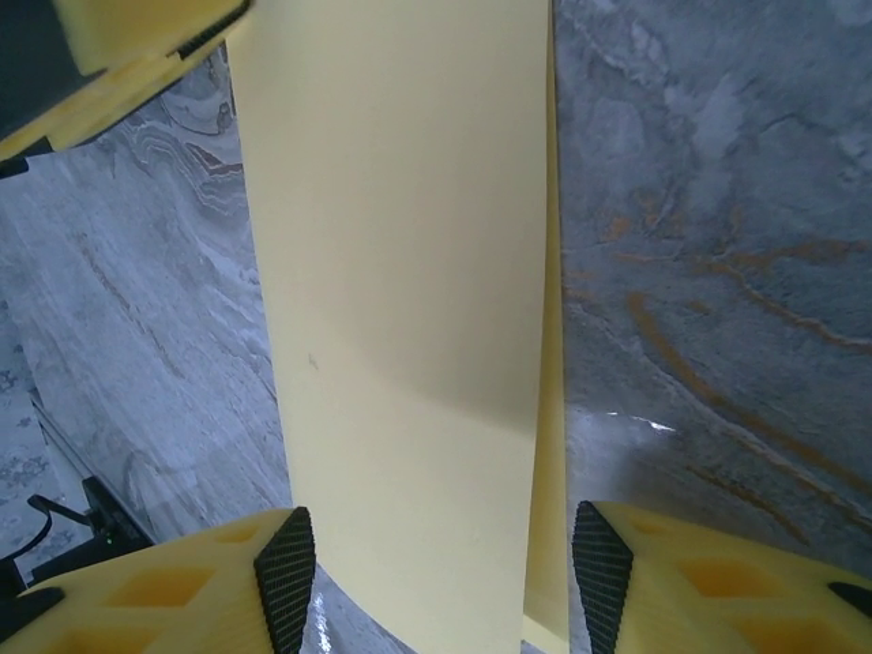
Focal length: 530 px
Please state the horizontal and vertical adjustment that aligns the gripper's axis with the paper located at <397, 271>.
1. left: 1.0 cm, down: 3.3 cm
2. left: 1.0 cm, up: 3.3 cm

2. left: 1.0 cm, up: 3.3 cm

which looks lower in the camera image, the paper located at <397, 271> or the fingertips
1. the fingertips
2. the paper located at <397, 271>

1. the fingertips

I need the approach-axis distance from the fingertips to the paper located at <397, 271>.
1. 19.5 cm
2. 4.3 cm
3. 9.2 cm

2. 4.3 cm

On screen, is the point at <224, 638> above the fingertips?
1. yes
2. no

2. no

